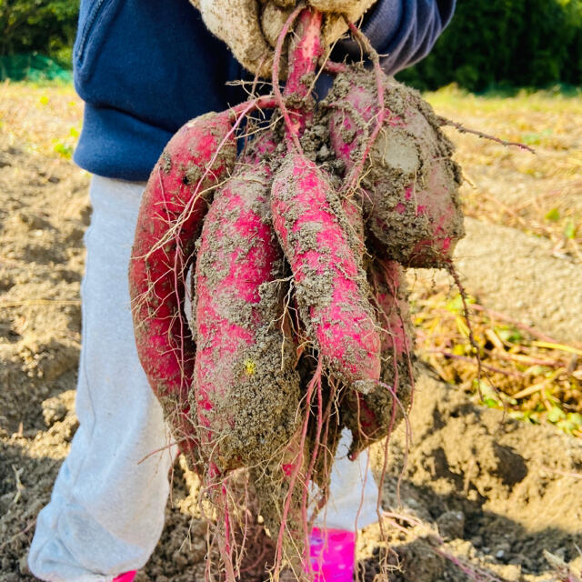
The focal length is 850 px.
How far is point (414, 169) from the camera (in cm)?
51.0
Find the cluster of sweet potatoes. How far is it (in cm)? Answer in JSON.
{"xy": [289, 272], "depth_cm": 50.4}
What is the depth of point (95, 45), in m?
0.572
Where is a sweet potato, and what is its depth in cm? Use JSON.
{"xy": [173, 255], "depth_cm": 53.7}
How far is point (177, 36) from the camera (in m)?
0.588
